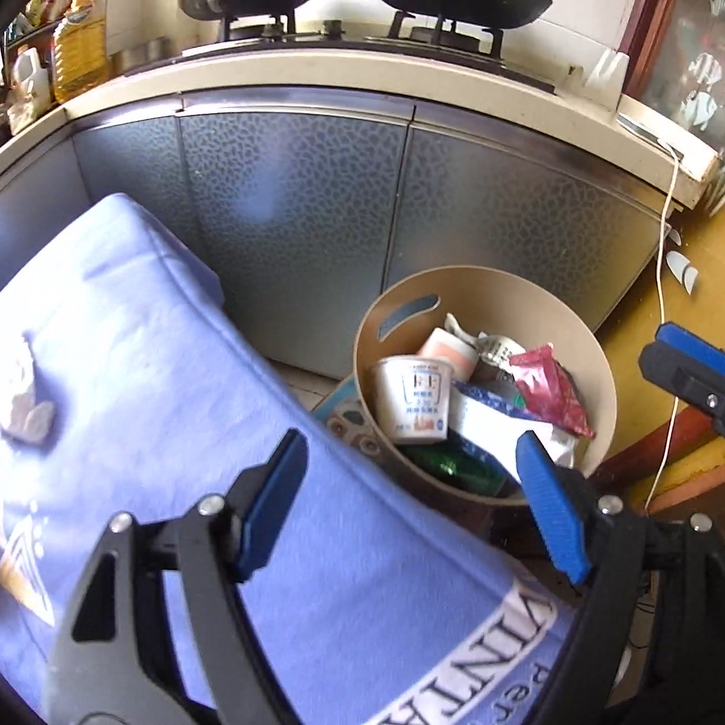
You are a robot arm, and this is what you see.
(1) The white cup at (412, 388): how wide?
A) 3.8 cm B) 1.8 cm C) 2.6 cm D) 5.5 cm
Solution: D)
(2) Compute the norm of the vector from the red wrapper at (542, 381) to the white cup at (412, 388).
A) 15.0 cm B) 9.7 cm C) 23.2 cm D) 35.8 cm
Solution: B)
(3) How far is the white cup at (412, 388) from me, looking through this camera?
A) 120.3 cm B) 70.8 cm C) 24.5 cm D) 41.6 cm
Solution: C)
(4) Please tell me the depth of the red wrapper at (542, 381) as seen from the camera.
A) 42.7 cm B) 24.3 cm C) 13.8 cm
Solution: B)
